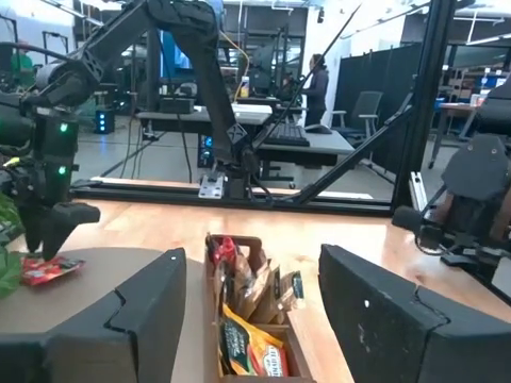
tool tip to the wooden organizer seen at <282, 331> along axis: 0.153 meters
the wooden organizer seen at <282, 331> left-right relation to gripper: Right
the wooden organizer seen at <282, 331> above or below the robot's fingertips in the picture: Below
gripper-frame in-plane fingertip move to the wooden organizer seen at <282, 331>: Right by 0.048 meters, down by 0.166 meters
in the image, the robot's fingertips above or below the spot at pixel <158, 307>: Above
